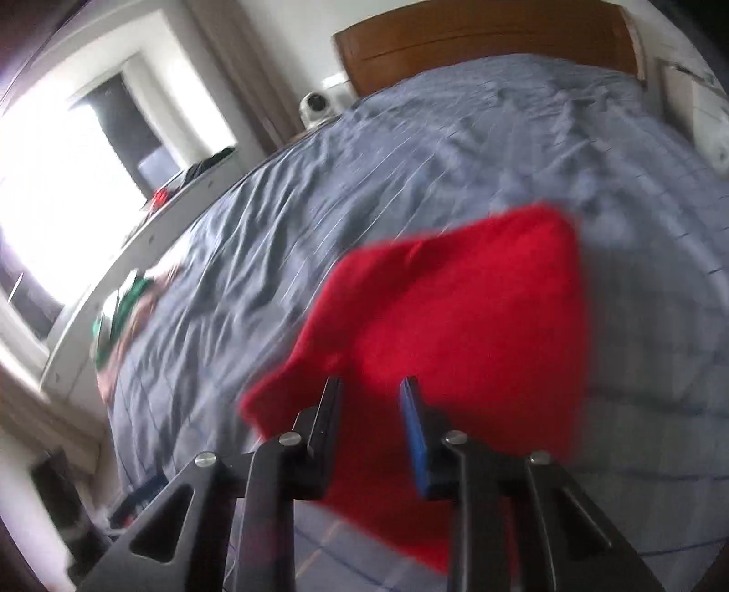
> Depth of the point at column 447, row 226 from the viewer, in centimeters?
27.0 cm
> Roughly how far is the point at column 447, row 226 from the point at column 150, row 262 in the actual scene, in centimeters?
193.2 cm
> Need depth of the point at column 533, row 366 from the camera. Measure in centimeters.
12.9 cm
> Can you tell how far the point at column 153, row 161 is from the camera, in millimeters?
1756 mm
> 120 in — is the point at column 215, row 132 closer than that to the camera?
yes
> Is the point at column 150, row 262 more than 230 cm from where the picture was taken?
no
